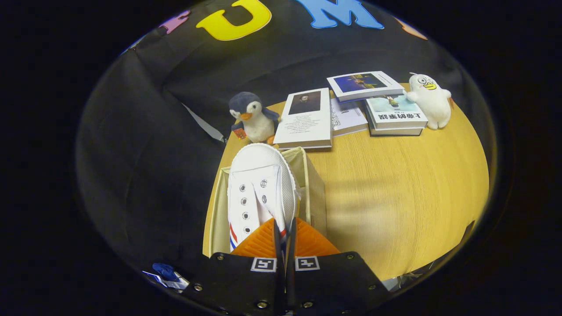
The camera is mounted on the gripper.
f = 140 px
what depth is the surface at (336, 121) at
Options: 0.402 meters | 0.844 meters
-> 0.402 meters
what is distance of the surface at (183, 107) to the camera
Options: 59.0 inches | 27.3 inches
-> 27.3 inches
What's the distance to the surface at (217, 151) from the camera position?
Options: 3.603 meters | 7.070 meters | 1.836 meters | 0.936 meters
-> 0.936 meters
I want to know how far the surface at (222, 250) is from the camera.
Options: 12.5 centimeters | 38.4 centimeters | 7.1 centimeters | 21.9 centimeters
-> 21.9 centimeters
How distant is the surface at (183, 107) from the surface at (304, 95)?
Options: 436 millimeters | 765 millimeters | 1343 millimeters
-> 765 millimeters
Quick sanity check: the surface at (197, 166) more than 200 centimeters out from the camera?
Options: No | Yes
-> No
